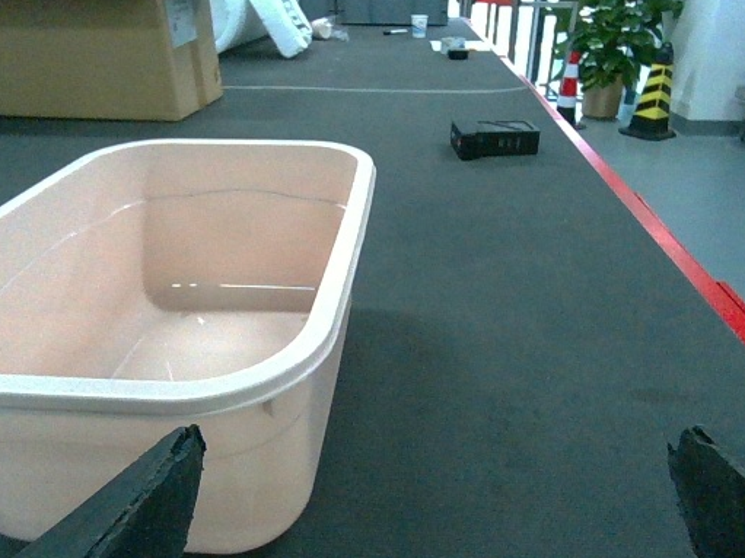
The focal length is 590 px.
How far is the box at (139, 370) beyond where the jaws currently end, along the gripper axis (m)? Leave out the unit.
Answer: 0.302
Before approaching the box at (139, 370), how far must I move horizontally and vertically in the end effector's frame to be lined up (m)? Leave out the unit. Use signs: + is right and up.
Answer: -0.208, -0.207
